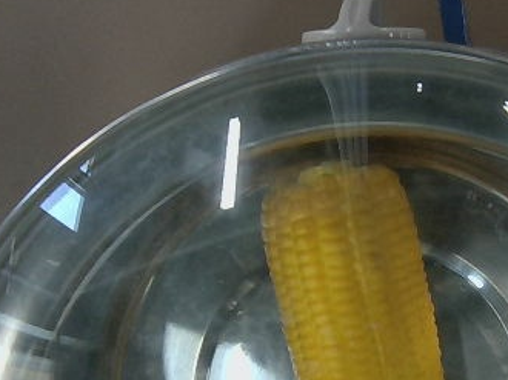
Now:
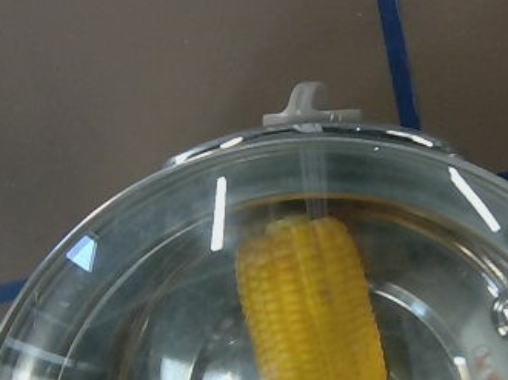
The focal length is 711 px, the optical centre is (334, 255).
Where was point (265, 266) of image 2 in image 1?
[302, 222]
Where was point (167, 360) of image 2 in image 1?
[173, 332]
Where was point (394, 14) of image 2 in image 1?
out of view
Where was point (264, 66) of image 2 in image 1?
out of view
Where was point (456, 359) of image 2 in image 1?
out of view
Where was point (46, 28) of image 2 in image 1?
out of view
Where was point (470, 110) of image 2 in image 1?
out of view
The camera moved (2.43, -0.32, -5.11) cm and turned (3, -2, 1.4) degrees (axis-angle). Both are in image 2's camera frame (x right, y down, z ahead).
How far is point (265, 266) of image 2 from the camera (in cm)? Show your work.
Match in image 1: (302, 222)
Lens distortion: small
With the camera's turn undone = (302, 222) rotated by (-3, 2, -1.4) degrees = (327, 260)
Parallax in x = 327 - 265 = 62 px
Pixels from centre = 327 - 334 = -7 px
Depth = (focal length * move right - pixels from centre * move ahead) / parallax = (711 * 2.43 - (-7) * (-5.11)) / 62 = (1727.73 - 35.77) / 62 = 1691.96 / 62 = 27.3 cm
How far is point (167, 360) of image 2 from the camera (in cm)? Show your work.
Match in image 1: (173, 332)
Lens distortion: small
With the camera's turn undone = (173, 332) rotated by (-3, 2, -1.4) degrees = (200, 373)
Parallax in x = 200 - 167 = 33 px
Pixels from centre = 200 - 334 = -134 px
Depth = (focal length * move right - pixels from centre * move ahead) / parallax = (711 * 2.43 - (-134) * (-5.11)) / 33 = (1727.73 - 684.74) / 33 = 1042.99 / 33 = 31.6 cm
